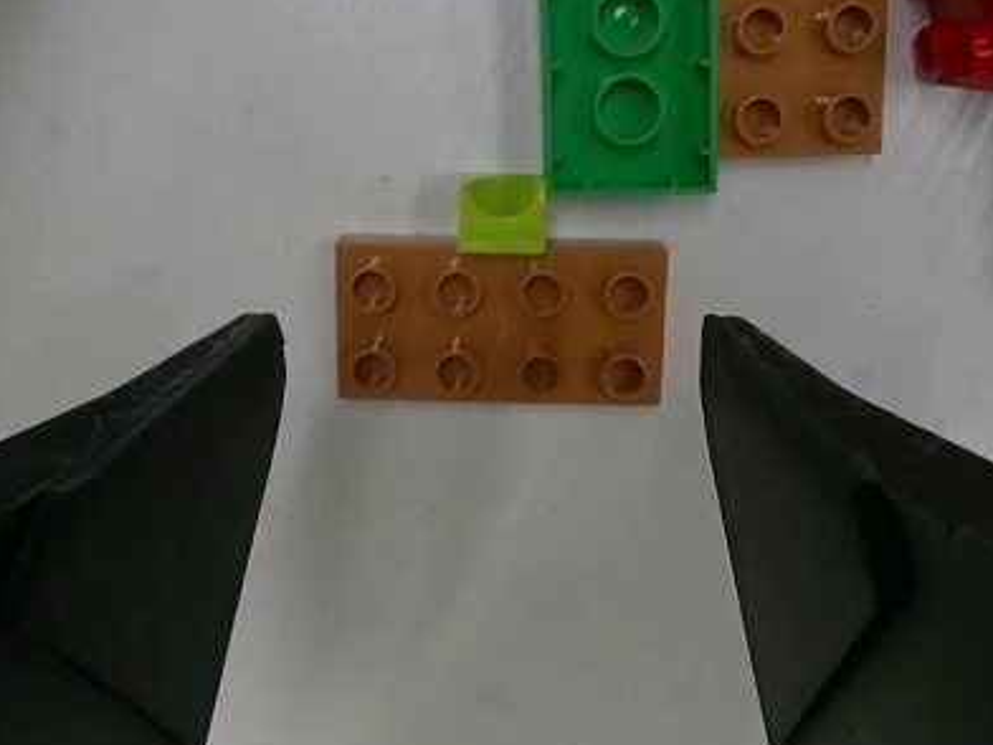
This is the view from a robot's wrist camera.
If the tiny yellow-green brick at pixel (507, 209) and the orange plate at pixel (502, 320) were each packed in a box cut exactly to size, which box would the tiny yellow-green brick at pixel (507, 209) go into, the smaller box or the bigger box?
A) the smaller box
B) the bigger box

A)

Which one is the better candidate to cover up the other by being placed over it, the tiny yellow-green brick at pixel (507, 209) or the orange plate at pixel (502, 320)?
A) the tiny yellow-green brick
B) the orange plate

B)

